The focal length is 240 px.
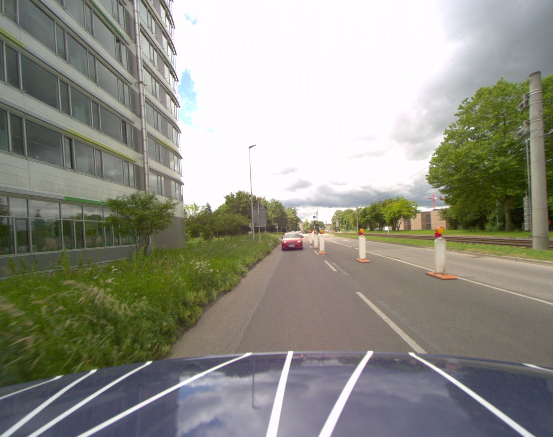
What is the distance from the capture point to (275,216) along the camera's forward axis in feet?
236

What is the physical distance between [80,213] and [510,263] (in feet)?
74.5

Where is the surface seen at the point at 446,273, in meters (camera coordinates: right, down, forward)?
(5.88, 1.89, 7.66)

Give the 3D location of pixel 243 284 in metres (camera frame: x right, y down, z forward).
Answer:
(-1.05, 2.13, 7.49)

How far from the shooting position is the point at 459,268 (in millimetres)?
8305

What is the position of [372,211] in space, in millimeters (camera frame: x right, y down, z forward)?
(26201, -1708, 62305)

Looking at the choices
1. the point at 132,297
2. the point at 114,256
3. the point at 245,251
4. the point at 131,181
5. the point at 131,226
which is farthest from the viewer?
the point at 131,181

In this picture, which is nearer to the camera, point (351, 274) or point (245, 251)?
point (351, 274)

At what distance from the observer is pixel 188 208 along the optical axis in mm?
67625

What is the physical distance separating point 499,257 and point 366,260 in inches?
212

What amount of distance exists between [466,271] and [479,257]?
13.0 feet

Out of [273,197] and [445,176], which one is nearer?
[445,176]

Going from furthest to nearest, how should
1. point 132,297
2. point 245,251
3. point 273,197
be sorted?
1. point 273,197
2. point 245,251
3. point 132,297

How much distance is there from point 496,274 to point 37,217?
21.9 metres

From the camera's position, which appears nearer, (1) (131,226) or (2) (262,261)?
(1) (131,226)

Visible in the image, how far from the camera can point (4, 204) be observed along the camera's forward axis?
568 inches

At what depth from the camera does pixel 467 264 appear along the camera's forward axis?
898 cm

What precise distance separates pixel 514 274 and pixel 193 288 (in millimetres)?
9504

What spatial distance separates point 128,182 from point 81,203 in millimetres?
5193

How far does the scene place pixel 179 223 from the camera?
28010mm

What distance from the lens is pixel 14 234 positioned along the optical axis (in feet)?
39.0

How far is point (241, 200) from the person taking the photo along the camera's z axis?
6730 centimetres

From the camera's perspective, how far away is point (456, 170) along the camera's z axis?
1054 inches
